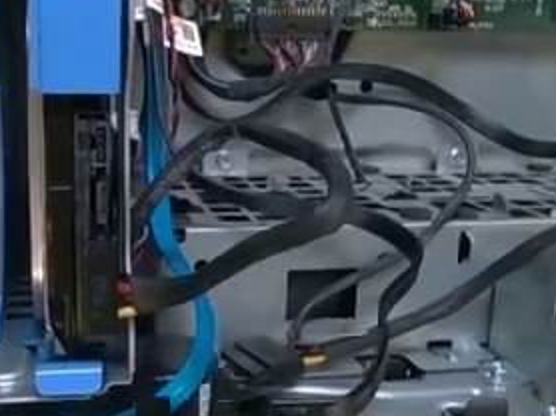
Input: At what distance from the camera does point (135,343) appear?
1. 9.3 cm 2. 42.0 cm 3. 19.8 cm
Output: 3
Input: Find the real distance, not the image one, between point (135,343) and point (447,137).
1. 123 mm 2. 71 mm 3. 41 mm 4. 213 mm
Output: 4
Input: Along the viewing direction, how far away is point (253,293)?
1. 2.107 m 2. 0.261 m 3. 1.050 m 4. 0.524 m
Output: 2
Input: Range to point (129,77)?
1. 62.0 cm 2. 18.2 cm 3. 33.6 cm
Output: 2
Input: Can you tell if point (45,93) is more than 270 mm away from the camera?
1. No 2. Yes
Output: 1
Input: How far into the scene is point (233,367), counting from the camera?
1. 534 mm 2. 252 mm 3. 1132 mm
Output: 2
